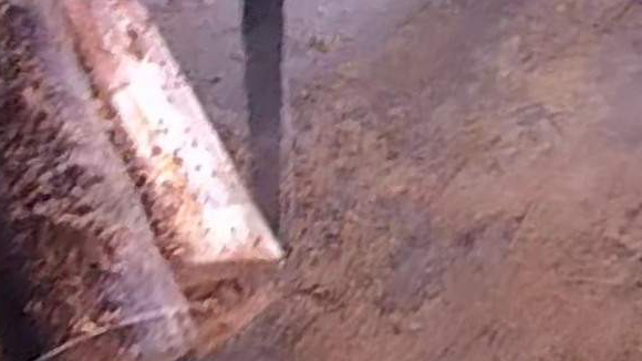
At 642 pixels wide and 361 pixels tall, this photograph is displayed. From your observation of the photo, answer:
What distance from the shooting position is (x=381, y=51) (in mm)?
1692

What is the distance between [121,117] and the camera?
1002 mm

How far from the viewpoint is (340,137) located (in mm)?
1619

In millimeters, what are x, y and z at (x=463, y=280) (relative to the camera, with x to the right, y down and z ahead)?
(250, 177, 1519)

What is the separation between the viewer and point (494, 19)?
176.5 cm

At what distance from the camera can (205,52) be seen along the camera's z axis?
1726 mm

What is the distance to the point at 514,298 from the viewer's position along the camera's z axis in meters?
1.519

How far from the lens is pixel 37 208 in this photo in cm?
88.5

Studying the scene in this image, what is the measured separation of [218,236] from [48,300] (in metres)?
0.216

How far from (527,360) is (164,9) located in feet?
3.158

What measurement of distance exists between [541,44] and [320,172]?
1.744ft

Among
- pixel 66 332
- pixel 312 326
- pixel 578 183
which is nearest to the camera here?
pixel 66 332

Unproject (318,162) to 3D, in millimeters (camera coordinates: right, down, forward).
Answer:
(-6, -34, 1603)

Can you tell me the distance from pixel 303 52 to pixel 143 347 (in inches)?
36.17

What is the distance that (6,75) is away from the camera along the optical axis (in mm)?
930

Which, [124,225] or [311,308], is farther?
[311,308]

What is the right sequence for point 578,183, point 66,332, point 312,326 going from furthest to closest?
point 578,183
point 312,326
point 66,332

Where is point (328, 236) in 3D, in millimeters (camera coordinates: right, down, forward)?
(12, 101, 1542)

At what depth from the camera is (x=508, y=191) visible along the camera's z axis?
159.7cm

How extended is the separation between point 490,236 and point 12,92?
920 mm

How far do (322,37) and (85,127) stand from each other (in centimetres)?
80.9

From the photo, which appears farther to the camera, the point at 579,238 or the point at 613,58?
the point at 613,58

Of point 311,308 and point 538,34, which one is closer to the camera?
point 311,308
